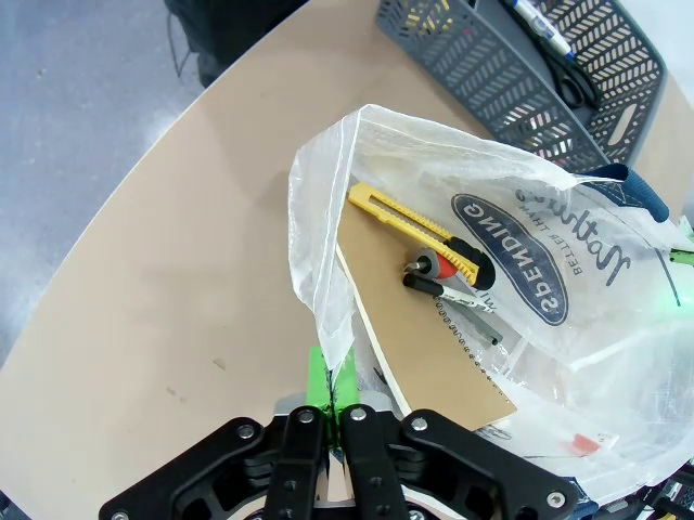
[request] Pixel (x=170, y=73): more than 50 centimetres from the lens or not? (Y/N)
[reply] Y
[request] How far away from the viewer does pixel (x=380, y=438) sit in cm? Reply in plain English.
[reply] Roughly 9.4 centimetres from the viewpoint.
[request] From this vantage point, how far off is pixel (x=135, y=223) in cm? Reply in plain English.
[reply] Somewhere near 33.9 centimetres.
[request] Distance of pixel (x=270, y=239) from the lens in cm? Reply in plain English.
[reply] Approximately 36.3 centimetres.
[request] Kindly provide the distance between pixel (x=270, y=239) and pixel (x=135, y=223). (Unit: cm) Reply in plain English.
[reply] About 13.5 centimetres, straight-line.
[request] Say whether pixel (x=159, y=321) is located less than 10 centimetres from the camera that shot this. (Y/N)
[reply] N
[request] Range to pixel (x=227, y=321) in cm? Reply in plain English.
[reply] Looks like 35.9 centimetres.
